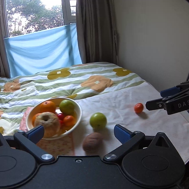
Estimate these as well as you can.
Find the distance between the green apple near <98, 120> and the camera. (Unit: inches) 12.2 inches
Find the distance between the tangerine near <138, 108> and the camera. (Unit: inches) 14.0 inches
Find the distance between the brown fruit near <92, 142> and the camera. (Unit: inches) 10.2 inches
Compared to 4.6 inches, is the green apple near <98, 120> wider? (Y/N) N
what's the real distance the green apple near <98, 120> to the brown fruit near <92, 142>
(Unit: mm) 72 millimetres
